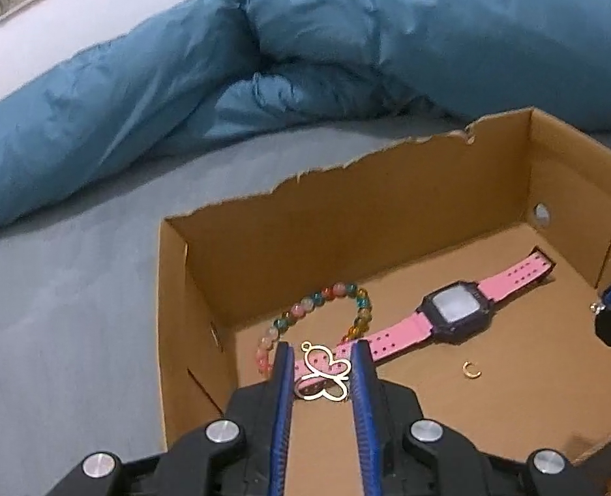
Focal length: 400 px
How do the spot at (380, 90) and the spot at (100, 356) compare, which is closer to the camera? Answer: the spot at (100, 356)
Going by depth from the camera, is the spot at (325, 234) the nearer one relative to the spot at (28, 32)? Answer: yes
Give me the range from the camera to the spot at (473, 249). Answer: 12.7 inches
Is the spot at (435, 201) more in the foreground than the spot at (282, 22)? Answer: yes
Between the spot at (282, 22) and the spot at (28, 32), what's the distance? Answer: 59.6 inches
